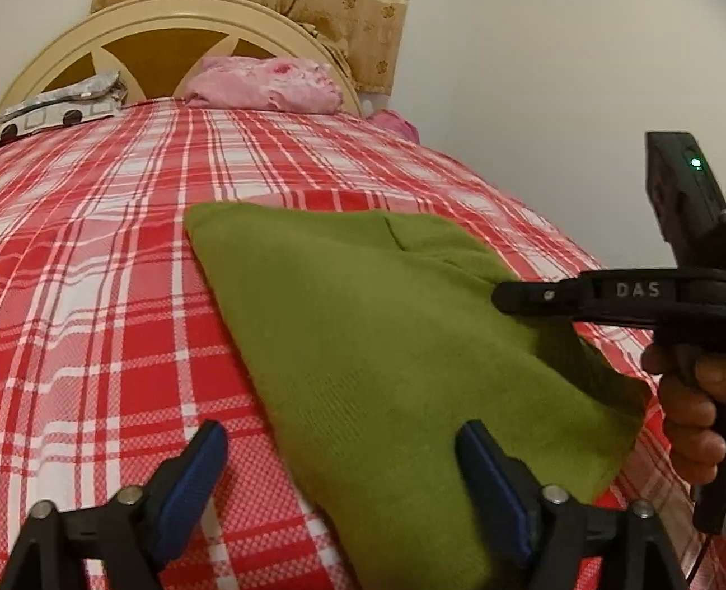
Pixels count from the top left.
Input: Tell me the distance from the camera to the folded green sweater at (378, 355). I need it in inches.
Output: 5.5 inches, roughly.
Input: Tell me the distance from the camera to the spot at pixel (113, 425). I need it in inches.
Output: 5.0 inches, roughly.
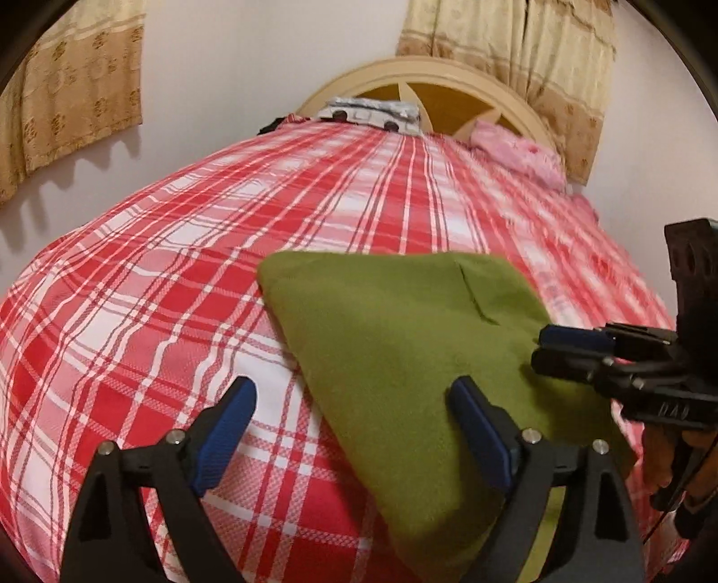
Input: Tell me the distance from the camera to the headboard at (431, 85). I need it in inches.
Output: 48.0 inches, roughly.
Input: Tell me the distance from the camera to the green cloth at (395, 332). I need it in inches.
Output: 6.0 inches, roughly.
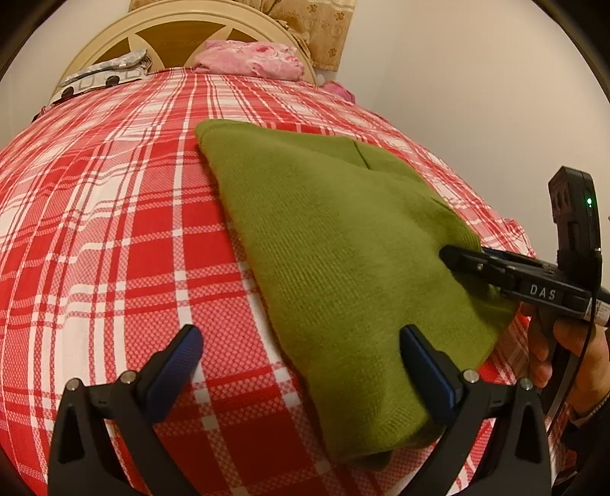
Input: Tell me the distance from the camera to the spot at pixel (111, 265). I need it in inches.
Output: 4.8 inches, roughly.
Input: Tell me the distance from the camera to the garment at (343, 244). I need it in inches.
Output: 4.5 inches, roughly.
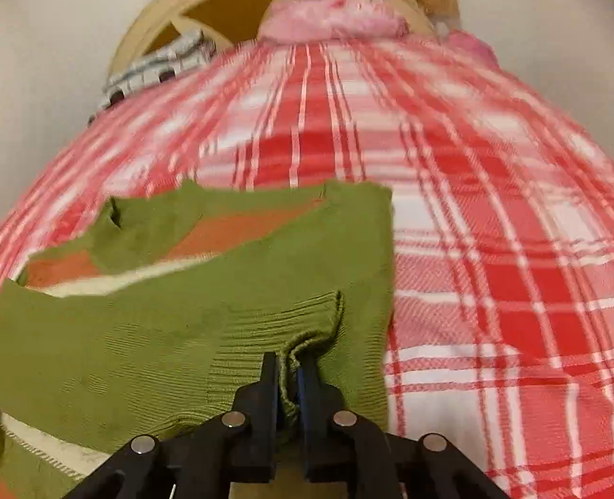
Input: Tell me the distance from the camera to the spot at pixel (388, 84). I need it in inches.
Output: 16.7 inches, roughly.
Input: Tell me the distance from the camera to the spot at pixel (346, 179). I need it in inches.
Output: 9.6 inches, roughly.
